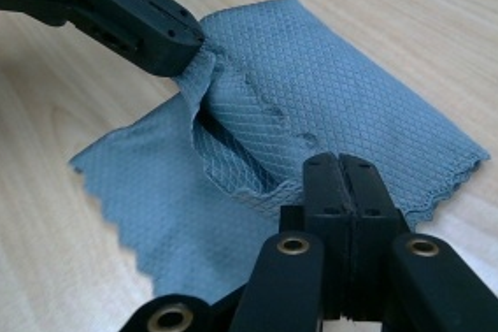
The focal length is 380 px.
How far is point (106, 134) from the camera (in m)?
0.179
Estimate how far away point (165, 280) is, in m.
0.135
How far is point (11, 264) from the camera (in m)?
0.151
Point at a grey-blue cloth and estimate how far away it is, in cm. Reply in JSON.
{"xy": [284, 99], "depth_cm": 15.0}
